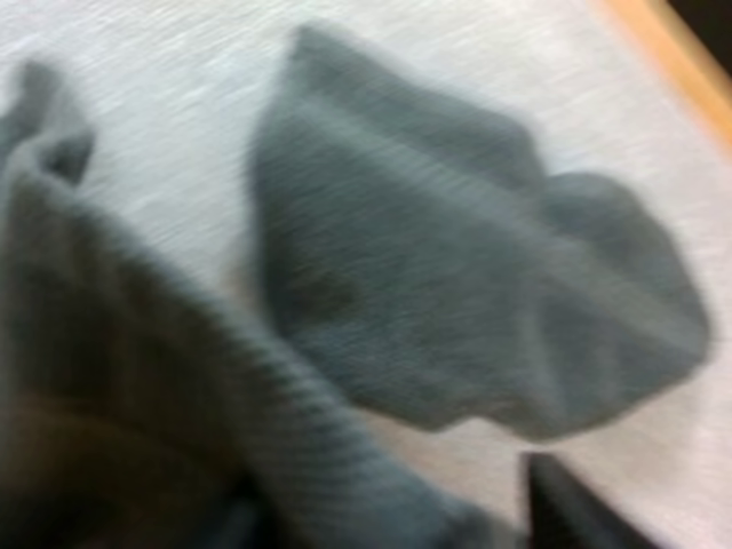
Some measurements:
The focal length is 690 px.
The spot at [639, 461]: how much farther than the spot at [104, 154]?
8.7 centimeters
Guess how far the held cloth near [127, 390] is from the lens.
17.0 centimeters
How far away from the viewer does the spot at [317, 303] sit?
23.1 centimeters
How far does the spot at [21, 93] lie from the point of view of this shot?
23.7 centimeters
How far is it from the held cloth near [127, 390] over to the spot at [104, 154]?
11.4 centimeters
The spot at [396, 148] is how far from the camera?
26.3 centimeters
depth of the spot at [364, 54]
31.2 centimeters
